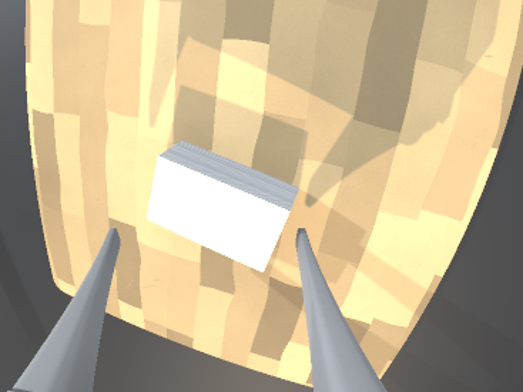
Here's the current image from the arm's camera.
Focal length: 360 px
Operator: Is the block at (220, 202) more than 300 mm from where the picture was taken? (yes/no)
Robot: no
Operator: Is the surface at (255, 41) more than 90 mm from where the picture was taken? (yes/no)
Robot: yes
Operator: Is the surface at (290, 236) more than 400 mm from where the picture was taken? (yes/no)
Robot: no
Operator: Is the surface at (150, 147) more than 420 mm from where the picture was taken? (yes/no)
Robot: no
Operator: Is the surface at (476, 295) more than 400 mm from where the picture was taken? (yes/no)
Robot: no
